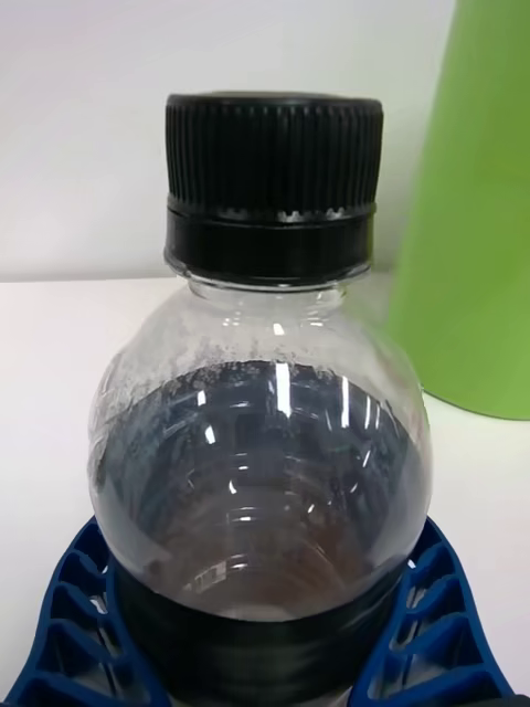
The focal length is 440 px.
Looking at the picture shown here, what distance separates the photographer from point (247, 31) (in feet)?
1.050

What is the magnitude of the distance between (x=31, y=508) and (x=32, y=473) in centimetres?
2.4

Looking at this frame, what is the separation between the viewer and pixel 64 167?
0.359 metres

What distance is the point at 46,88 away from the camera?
1.074 feet

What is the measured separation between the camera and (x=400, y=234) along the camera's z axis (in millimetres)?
424

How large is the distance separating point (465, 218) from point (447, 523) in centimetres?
16.1

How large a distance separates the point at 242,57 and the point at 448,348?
10.46 inches

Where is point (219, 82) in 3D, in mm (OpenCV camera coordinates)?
(-35, -214, 336)

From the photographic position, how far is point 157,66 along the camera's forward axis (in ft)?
1.073

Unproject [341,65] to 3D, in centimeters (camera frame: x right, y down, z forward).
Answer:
(6.2, -22.9, 33.9)

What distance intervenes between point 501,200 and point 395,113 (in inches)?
7.58

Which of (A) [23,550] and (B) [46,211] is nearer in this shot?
(A) [23,550]

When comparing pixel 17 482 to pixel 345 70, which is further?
pixel 345 70

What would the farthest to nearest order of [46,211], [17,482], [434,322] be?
[46,211] → [434,322] → [17,482]

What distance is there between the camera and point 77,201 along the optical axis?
375mm

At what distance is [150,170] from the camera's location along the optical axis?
36.7cm

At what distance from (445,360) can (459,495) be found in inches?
3.41

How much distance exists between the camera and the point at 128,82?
1.084 ft

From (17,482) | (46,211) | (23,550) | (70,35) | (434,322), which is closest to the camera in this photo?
(23,550)

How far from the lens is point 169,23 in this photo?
31.3 centimetres

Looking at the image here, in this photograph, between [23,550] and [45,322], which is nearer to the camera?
[23,550]

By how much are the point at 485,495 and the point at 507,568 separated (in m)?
0.042

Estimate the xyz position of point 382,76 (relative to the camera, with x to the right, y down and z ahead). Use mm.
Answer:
(96, -225, 347)
